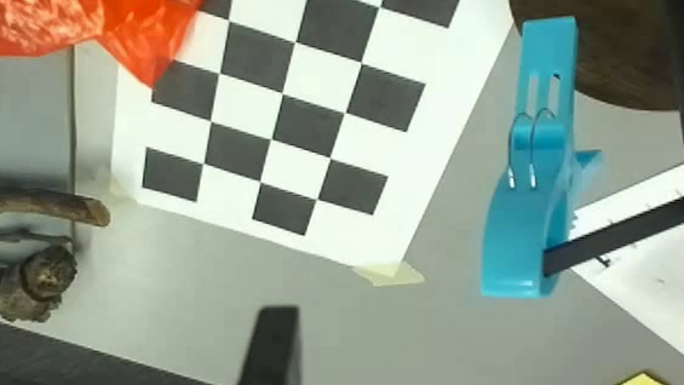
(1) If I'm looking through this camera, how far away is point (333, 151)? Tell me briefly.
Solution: Depth: 57.6 cm.
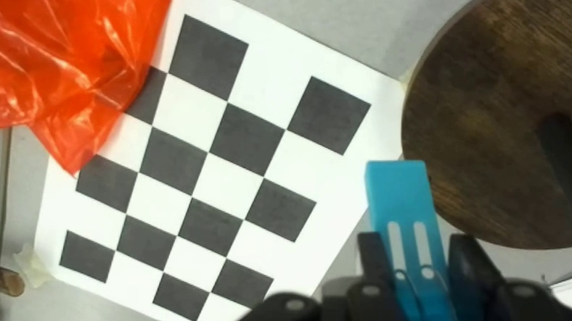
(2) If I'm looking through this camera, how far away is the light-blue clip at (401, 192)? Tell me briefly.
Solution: Depth: 18.6 cm.
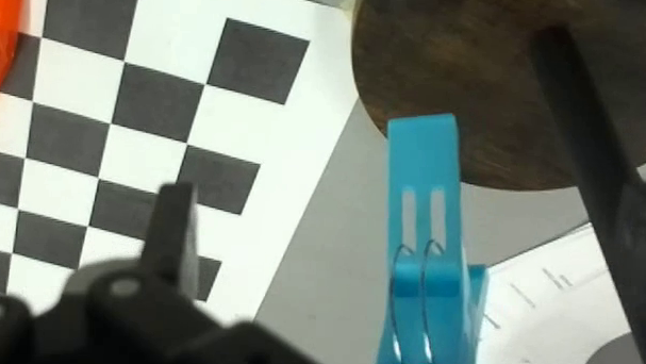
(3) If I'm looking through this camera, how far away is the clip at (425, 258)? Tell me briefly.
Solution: Depth: 23.8 cm.
